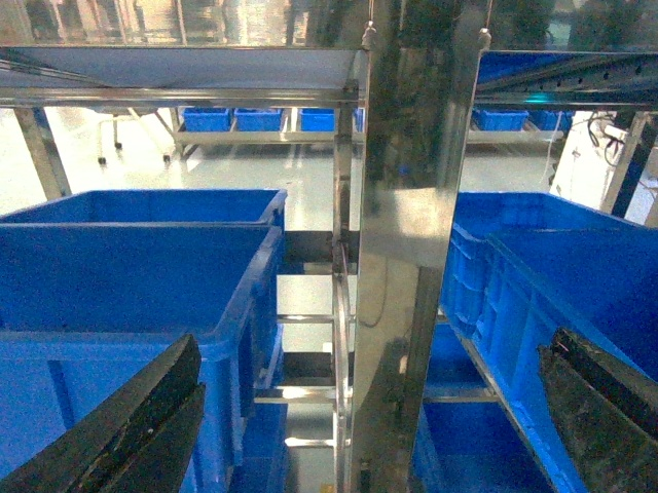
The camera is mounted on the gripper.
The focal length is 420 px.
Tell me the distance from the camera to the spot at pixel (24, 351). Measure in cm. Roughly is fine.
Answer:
29
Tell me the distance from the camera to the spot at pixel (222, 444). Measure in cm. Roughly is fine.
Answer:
36
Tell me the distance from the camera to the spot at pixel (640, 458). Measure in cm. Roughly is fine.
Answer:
7
